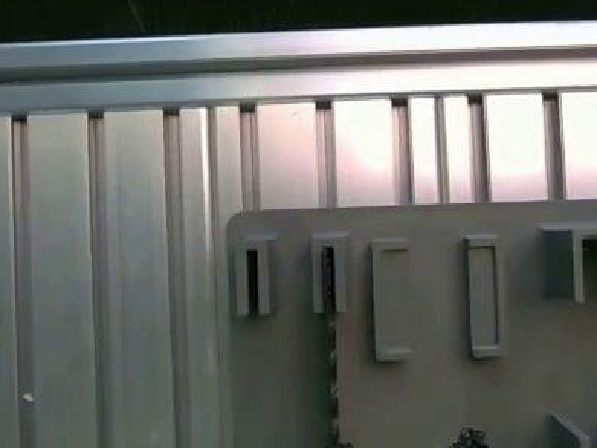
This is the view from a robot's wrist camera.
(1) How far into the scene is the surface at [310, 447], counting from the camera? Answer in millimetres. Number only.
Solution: 305
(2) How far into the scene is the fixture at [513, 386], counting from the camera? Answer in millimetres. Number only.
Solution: 297
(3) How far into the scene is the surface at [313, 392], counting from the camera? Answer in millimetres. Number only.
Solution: 306
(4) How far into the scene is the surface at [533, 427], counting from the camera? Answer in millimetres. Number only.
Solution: 296
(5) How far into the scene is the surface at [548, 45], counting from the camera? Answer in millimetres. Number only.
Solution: 304
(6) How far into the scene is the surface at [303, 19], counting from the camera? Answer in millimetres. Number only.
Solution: 1124
